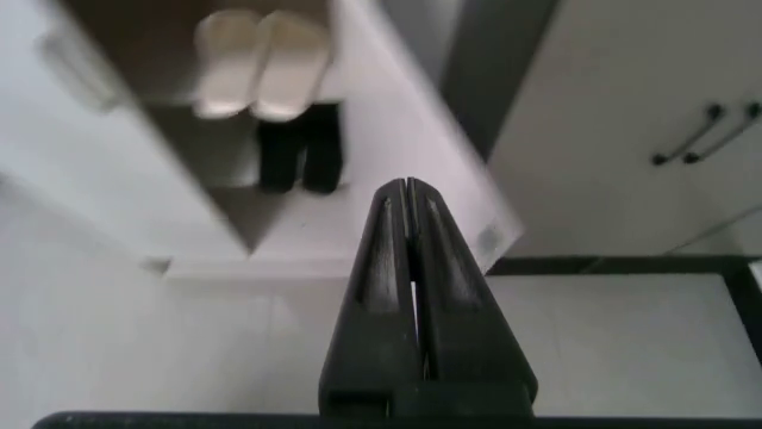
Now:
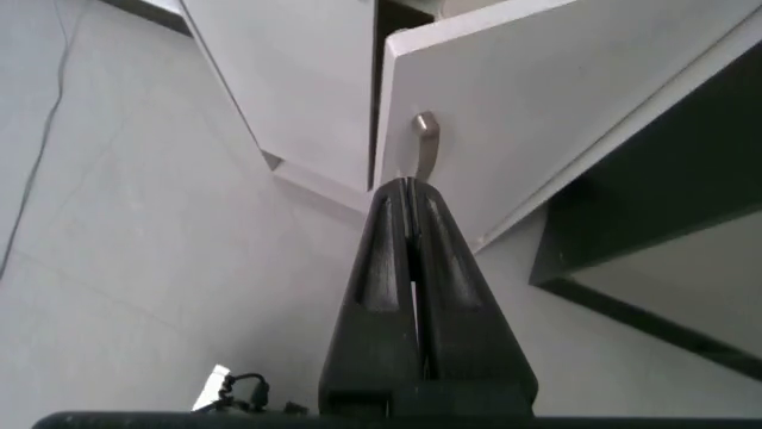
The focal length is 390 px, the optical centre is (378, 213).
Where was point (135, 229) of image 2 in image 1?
[31, 388]
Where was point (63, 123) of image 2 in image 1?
out of view
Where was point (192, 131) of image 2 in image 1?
[69, 270]
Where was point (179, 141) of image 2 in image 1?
[58, 284]
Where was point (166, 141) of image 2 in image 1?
[44, 289]
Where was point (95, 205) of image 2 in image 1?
out of view
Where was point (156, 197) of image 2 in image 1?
[48, 347]
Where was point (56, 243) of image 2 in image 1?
out of view
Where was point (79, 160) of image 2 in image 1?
out of view
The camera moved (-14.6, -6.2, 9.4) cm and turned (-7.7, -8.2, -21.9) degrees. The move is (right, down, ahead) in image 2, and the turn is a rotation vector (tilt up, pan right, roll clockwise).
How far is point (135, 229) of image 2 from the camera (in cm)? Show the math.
Match in image 1: (31, 388)
Lens distortion: small
With the camera's turn undone = (31, 388) rotated by (7.7, 8.2, 21.9) degrees = (102, 203)
Parallax in x = 102 − 135 = -33 px
Pixels from centre = 102 − 378 = -276 px
Depth = (focal length × move right − pixels from centre × move ahead) ÷ parallax = (390 × (-14.6) − (-276) × 9.4) ÷ (-33) = (-5694 − (-2594.4)) ÷ (-33) = -3099.6 ÷ (-33) = 93.9 cm
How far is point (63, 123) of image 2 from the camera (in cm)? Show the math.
Match in image 1: out of view, so can't triangulate
Depth by eye ≈ 103.7 cm
